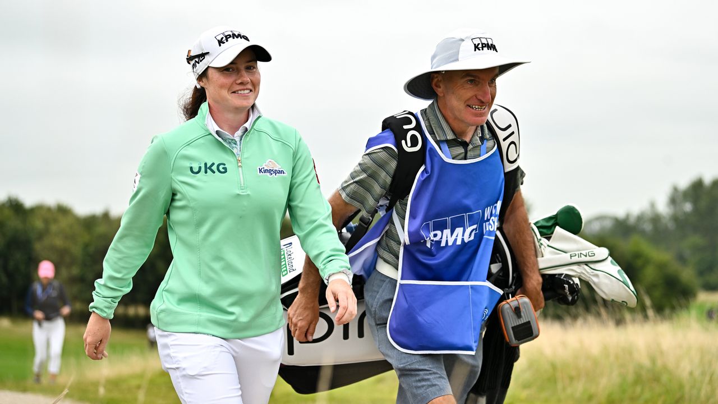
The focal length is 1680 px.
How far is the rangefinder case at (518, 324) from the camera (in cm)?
903.1
